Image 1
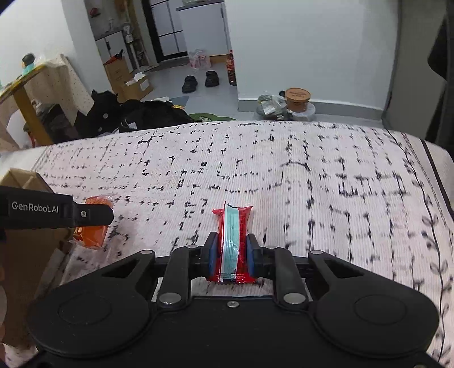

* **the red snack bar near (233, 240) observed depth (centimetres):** 13
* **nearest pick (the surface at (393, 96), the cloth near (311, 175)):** cloth near (311, 175)
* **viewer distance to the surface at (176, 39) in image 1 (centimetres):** 236
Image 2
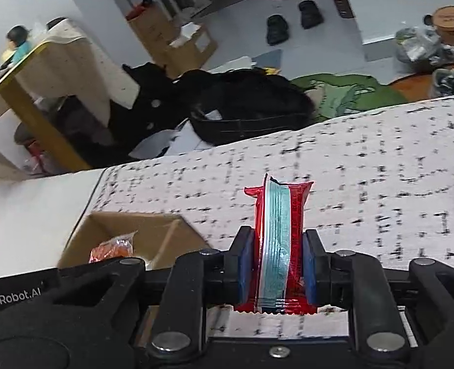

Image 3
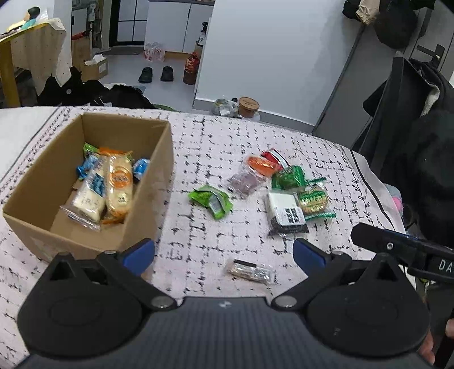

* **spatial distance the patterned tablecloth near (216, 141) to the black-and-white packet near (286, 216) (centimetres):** 21
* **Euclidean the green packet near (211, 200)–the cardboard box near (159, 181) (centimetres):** 8
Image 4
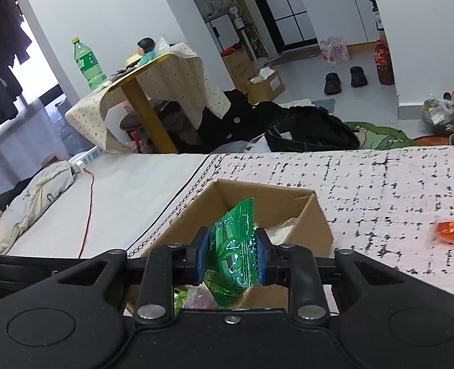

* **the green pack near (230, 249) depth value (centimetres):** 12
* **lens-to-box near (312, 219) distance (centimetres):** 26
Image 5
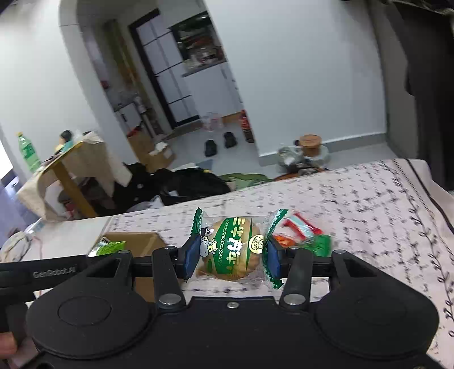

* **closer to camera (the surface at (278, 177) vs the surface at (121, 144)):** surface at (278, 177)
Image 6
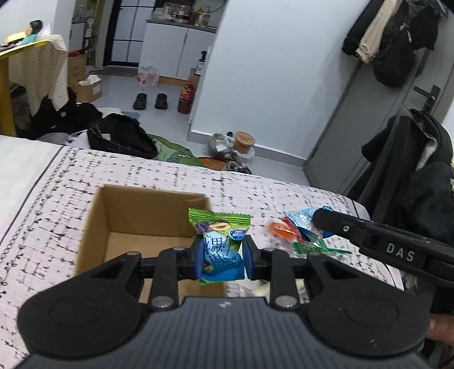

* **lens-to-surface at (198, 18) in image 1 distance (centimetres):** 171
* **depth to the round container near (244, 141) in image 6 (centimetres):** 131
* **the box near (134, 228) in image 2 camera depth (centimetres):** 37
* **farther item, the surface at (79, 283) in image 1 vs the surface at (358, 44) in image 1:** surface at (358, 44) in image 1
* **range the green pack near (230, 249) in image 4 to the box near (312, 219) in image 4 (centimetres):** 16
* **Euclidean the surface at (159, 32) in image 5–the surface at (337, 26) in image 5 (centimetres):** 259
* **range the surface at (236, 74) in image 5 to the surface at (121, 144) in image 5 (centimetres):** 118
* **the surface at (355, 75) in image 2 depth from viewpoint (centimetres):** 124
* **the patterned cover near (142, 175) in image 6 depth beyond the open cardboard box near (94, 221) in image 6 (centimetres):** 19
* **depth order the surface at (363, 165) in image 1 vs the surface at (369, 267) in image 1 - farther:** surface at (363, 165) in image 1
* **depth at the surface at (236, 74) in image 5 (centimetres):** 112
